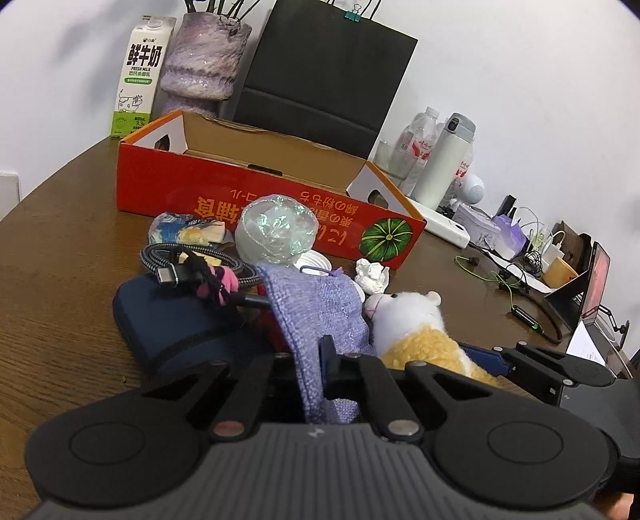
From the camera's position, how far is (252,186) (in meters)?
0.258

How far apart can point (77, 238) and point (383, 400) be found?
26.9 centimetres

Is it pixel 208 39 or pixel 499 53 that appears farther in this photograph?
pixel 499 53

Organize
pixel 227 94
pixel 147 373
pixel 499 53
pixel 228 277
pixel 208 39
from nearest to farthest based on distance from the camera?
1. pixel 147 373
2. pixel 228 277
3. pixel 208 39
4. pixel 227 94
5. pixel 499 53

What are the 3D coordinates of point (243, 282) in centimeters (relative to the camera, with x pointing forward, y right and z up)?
(18.1, -4.6, -0.9)

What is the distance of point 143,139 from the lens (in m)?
0.255

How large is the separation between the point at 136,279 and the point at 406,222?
10.27 inches

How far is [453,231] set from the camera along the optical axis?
0.519 meters

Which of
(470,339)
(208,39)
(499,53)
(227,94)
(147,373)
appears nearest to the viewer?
(147,373)

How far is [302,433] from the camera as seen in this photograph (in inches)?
2.24

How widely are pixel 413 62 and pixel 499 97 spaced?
281 mm

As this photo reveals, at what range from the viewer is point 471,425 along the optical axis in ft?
0.179

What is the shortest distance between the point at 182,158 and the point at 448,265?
0.399 meters

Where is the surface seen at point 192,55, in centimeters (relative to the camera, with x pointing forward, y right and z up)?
(34.9, -19.6, 33.1)

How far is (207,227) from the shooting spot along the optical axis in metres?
0.250

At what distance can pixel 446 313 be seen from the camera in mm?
318

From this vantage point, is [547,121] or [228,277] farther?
[547,121]

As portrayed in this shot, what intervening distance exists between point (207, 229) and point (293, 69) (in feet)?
1.131

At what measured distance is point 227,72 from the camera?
0.398m

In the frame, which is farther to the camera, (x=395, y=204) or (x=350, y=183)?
(x=350, y=183)

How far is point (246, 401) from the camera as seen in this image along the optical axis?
6.9 cm

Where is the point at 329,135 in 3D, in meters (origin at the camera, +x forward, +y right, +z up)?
(0.494, 0.020, 0.233)

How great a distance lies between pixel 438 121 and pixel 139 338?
28.62 inches
